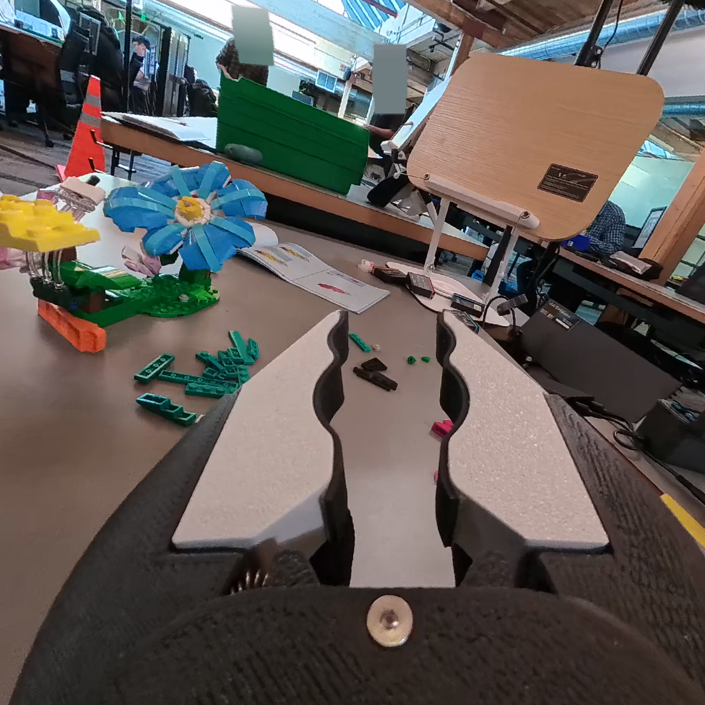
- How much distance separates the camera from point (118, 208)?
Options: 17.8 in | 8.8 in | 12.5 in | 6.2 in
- 12.5 in
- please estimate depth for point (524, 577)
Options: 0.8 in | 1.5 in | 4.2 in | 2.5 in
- 2.5 in
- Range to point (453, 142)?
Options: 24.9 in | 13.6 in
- 24.9 in
